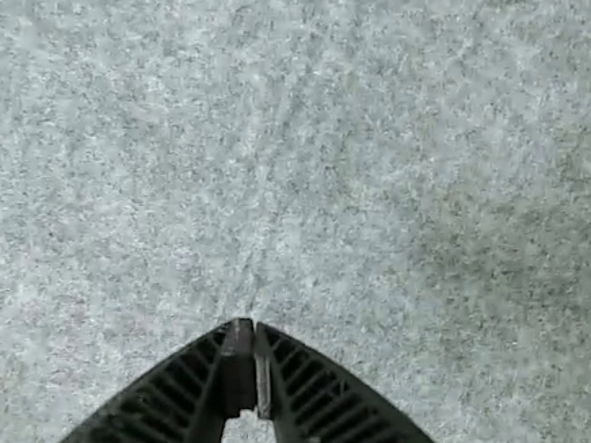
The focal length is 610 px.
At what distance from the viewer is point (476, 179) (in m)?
0.20

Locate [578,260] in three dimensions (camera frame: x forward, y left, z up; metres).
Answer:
(0.194, -0.087, -0.012)

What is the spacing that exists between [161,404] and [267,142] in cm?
11.2

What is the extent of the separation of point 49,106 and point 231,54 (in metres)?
0.06

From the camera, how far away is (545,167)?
194 mm

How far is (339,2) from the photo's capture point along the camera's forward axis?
0.641ft

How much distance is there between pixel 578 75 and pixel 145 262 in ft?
0.48

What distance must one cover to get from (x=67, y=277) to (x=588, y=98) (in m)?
0.17

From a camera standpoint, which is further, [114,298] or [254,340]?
[114,298]

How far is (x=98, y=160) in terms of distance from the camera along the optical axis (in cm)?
20.2

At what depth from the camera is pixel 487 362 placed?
0.20 meters

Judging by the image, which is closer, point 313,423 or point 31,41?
point 313,423

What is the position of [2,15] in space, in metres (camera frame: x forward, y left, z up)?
(0.202, 0.096, 0.067)

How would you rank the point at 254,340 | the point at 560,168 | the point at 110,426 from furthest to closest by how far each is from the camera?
the point at 560,168
the point at 254,340
the point at 110,426

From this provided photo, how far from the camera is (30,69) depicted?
0.20 metres

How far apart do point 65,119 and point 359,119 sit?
0.315ft

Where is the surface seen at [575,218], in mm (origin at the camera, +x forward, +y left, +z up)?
(194, -86, 1)

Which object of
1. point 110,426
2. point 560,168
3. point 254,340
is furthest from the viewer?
point 560,168

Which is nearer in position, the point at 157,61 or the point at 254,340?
the point at 254,340

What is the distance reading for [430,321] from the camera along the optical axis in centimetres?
19.8

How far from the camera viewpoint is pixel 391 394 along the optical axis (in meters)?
0.20

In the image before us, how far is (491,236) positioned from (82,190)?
0.13 m

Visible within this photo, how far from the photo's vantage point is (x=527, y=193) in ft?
0.64
